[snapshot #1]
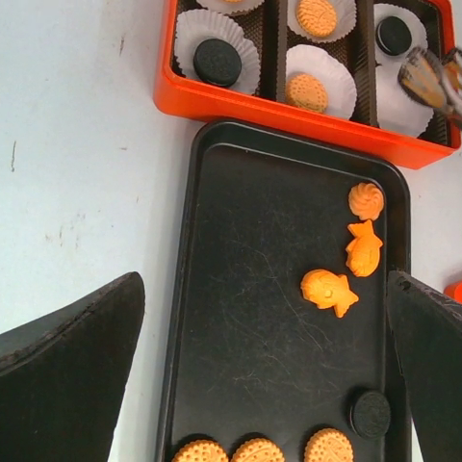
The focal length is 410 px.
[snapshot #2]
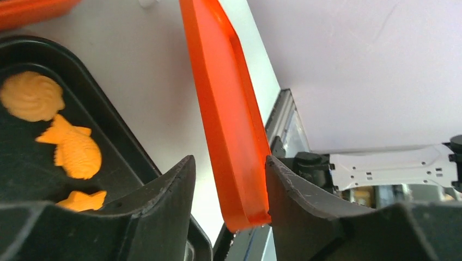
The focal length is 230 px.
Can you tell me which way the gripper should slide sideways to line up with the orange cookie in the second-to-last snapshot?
Right

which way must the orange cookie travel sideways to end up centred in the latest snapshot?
Right

